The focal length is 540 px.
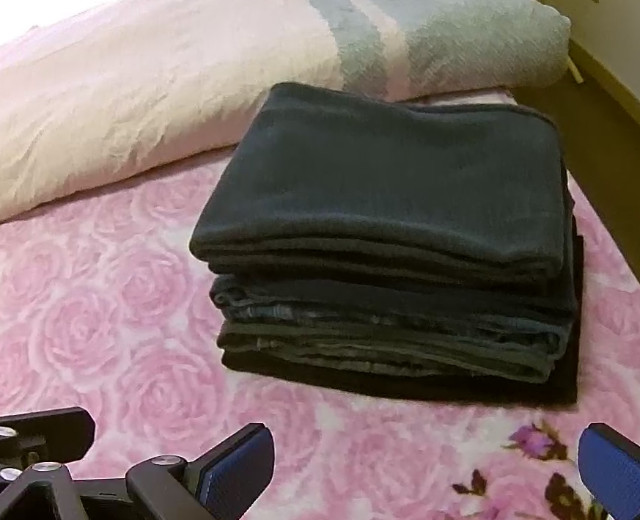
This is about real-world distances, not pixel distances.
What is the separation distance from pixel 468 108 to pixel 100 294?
49.4 cm

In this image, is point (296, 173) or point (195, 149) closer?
point (296, 173)

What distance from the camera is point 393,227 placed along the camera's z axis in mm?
417

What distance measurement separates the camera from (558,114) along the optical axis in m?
1.703

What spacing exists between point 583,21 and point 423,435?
193.9cm

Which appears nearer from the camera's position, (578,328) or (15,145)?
(578,328)

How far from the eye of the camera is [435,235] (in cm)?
40.6

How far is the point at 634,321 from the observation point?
0.513m

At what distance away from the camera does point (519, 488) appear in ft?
1.387

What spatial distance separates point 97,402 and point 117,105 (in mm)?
465

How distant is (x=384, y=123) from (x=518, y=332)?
22.5 centimetres

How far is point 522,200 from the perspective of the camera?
412 millimetres

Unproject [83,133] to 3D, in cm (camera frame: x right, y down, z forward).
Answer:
(-37.2, -19.6, 78.6)

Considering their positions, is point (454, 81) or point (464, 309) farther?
point (454, 81)

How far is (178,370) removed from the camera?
1.879 ft

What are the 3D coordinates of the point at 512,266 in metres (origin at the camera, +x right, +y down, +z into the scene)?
(0.141, 0.004, 0.386)

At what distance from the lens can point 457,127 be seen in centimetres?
47.0

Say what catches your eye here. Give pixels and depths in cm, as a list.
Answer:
- pink rose-patterned bed sheet (79, 334): 62.9 cm
